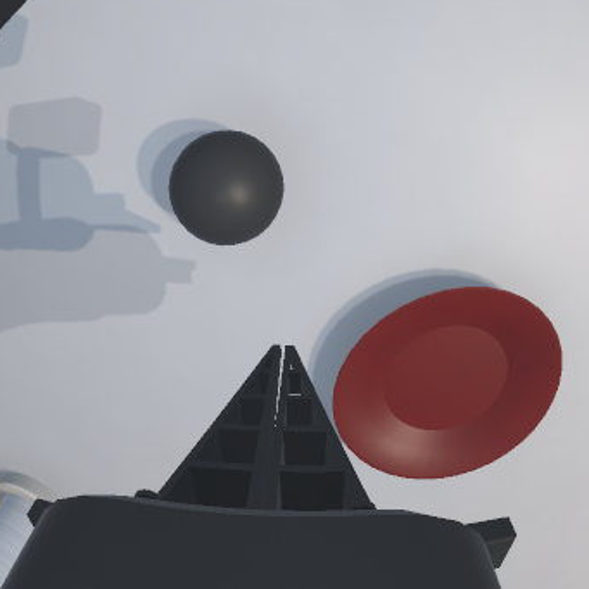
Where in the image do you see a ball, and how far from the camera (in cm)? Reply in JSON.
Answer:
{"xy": [227, 187], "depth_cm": 17.5}

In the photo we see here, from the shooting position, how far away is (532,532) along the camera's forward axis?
34.4 cm

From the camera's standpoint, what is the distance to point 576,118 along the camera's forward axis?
198mm

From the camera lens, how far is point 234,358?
0.274 metres

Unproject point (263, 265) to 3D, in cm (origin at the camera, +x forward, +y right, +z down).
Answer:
(24.7, -1.8, -1.7)

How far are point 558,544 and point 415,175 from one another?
430 millimetres

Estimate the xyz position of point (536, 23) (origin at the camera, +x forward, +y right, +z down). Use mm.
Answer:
(178, 135, -145)

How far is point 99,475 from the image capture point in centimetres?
33.9

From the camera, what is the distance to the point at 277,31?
0.194 m

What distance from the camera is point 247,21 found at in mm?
193

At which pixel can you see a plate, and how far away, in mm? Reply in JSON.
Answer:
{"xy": [448, 382], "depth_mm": 267}

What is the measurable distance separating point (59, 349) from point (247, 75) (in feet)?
0.757

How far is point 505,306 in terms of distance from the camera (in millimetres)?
229

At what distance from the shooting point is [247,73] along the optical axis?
204mm
